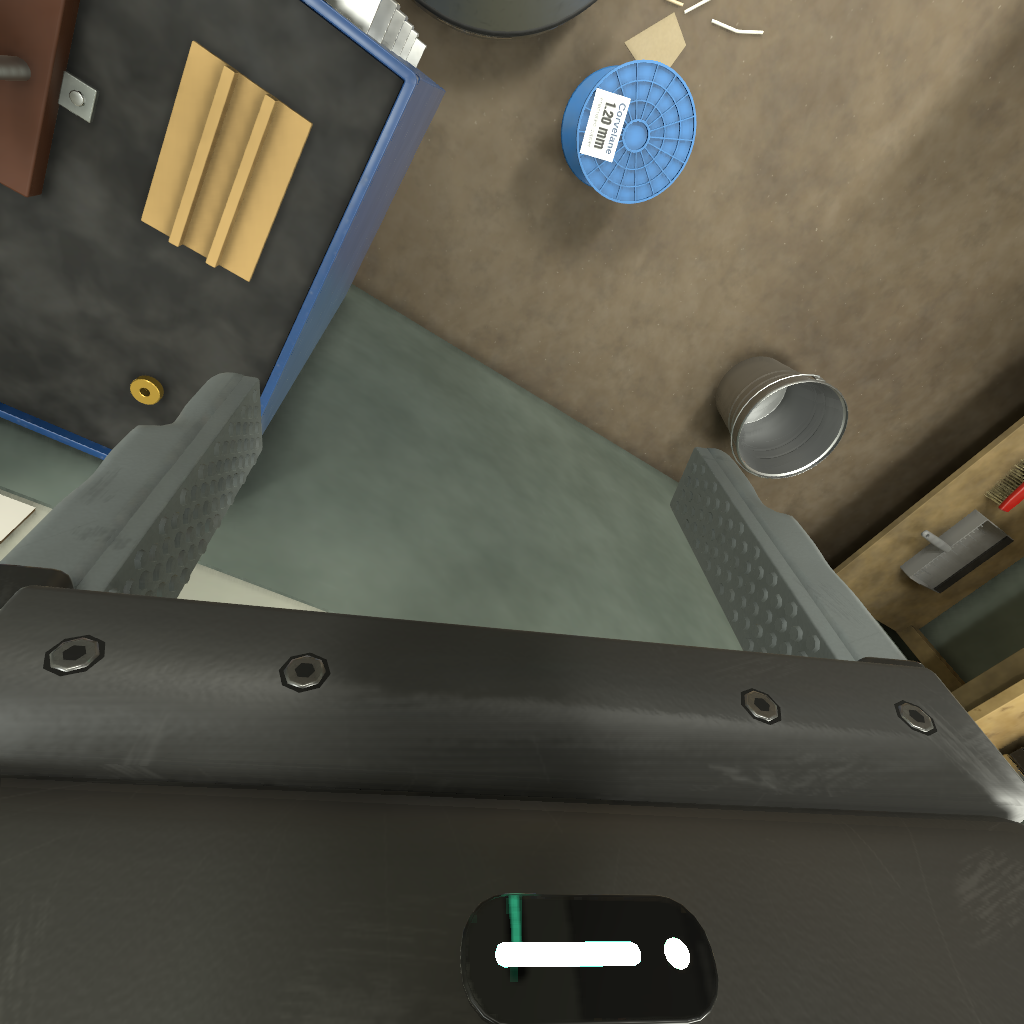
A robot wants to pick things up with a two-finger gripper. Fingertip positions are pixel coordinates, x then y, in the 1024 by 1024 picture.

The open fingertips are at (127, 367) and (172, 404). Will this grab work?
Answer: Yes

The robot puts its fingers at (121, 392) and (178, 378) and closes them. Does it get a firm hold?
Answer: Yes

